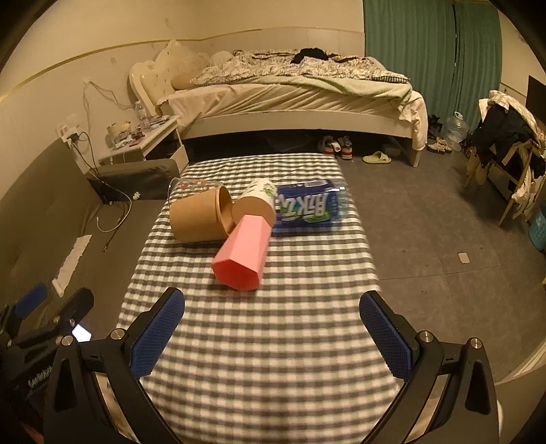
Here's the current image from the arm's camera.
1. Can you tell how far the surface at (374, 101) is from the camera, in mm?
It's 1087 mm away.
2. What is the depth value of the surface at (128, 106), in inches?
Estimated at 41.7 in.
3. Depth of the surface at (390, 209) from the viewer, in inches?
Looks like 42.9 in.
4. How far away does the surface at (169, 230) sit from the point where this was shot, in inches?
The surface at (169, 230) sits about 14.6 in away.
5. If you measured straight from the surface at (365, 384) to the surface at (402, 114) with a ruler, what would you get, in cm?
About 154.8 cm, straight-line.
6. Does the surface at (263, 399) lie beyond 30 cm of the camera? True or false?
False
